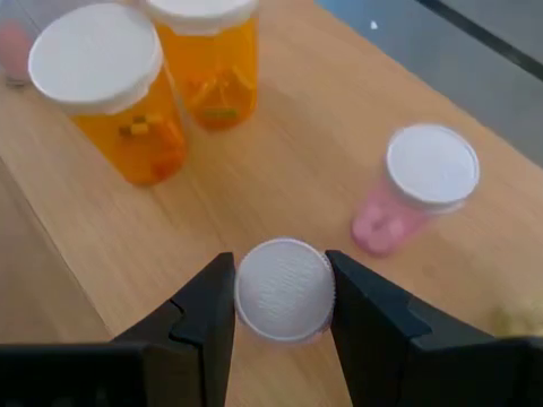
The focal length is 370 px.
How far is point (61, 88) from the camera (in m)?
0.119
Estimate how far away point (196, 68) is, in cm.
14.6
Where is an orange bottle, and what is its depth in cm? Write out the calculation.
Position in the image: (96, 54)
Endpoints: (81, 129), (161, 51)
Span in pixels = sqrt((161 - 81)^2 + (129 - 51)^2) = 112 px
Real span ≈ 4.0 cm
Depth = focal length * real span / span in pixels = 370 * 4.0 / 112 = 13.2 cm
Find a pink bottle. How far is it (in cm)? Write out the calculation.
Position in the image: (423, 190)
Endpoints: (382, 178), (453, 211)
Span in pixels = sqrt((453 - 382)^2 + (211 - 178)^2) = 78 px
Real span ≈ 2.1 cm
Depth = focal length * real span / span in pixels = 370 * 2.1 / 78 = 10.0 cm
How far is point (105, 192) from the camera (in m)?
0.177
